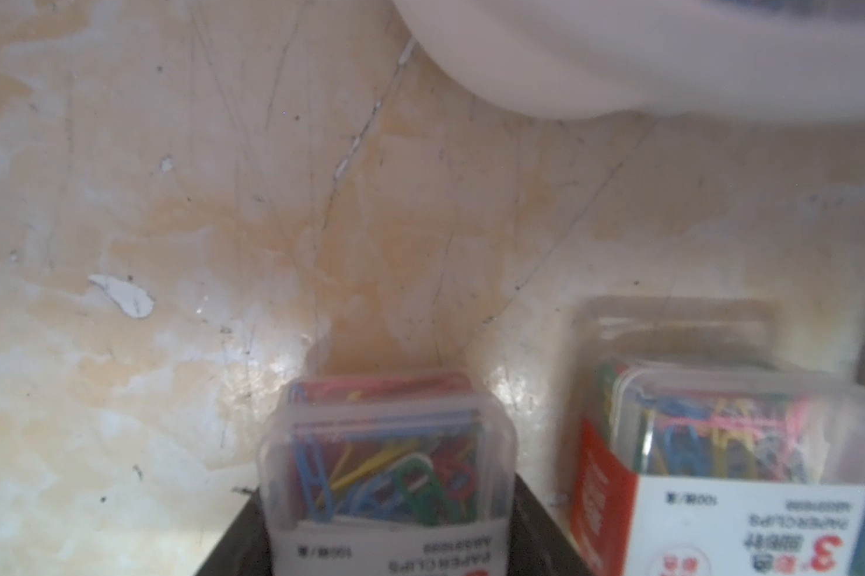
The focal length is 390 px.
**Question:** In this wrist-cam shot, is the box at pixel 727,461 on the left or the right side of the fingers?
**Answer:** Right

